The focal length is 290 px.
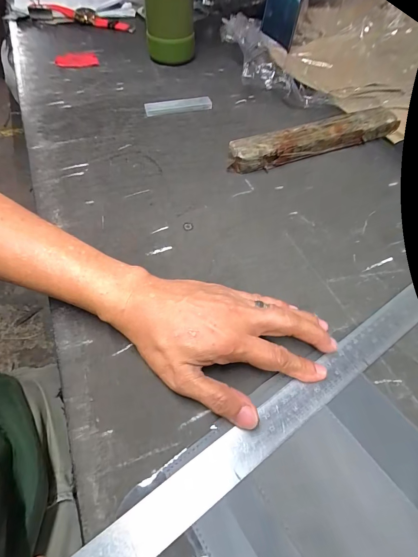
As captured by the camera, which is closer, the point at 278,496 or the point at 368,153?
the point at 278,496

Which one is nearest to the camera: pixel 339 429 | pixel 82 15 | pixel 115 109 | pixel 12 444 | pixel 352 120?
pixel 339 429

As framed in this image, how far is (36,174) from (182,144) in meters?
0.206

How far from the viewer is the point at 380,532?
191mm

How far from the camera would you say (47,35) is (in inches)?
25.44

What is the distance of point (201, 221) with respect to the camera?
1.161ft

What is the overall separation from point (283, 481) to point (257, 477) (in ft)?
0.059

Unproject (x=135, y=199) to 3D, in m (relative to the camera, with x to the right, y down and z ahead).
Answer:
(-0.093, -0.100, 0.371)

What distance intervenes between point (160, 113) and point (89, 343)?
400 mm

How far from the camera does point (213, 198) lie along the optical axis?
0.377 m

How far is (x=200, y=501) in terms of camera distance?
0.657 feet

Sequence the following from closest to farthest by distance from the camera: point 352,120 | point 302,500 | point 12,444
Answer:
1. point 302,500
2. point 12,444
3. point 352,120

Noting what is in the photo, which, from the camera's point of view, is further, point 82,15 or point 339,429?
point 82,15

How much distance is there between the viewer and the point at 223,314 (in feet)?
0.761

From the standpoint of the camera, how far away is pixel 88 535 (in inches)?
7.47

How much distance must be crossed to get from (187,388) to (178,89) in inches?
21.50

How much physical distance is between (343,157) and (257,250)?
0.781 ft

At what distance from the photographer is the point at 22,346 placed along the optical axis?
1.166 metres

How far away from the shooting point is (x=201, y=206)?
14.39 inches

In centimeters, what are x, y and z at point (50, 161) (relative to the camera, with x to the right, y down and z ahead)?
(-21.7, -16.1, 40.3)

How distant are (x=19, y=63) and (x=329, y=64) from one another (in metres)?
0.646

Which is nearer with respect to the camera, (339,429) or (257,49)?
(339,429)

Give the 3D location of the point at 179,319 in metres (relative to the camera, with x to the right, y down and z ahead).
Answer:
(-0.023, 0.033, 0.231)
